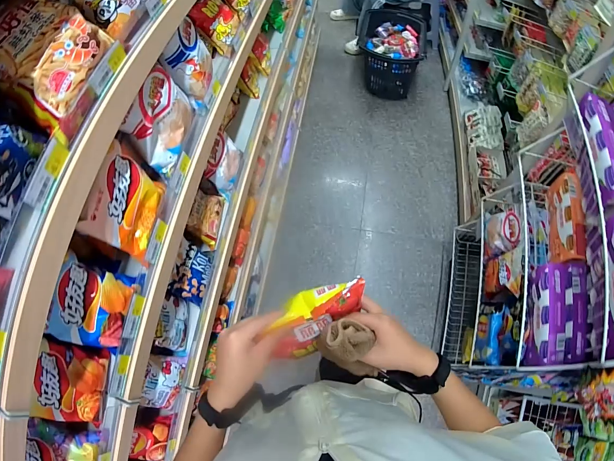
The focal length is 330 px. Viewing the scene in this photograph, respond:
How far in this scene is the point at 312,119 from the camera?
1.844 m

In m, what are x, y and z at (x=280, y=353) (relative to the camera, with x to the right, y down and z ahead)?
(-0.033, 0.167, 0.423)

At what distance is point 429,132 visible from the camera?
5.637ft

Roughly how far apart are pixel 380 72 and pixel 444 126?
49.3 cm

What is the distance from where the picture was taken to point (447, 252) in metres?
1.493

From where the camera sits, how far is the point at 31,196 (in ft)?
0.841

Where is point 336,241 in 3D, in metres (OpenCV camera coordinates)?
(0.140, 0.055, 1.559)

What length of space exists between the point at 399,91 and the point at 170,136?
155.0 cm

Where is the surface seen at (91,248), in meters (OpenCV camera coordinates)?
(-0.406, 0.044, 0.530)

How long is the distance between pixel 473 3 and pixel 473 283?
1418 millimetres

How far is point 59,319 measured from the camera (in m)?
0.368

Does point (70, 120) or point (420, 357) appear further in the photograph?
point (420, 357)

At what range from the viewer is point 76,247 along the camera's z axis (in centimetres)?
50.6

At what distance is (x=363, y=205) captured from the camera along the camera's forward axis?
63.20 inches

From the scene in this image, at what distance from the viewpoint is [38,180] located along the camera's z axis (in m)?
0.264

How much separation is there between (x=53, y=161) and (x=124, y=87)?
0.148 meters

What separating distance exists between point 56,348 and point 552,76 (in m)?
1.635

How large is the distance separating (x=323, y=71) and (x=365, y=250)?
3.963 ft

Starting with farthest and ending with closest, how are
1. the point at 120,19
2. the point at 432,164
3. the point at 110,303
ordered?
the point at 432,164 > the point at 110,303 > the point at 120,19

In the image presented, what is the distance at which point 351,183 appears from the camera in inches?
64.97

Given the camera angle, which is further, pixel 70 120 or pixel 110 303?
pixel 110 303

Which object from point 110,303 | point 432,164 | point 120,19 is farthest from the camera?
point 432,164
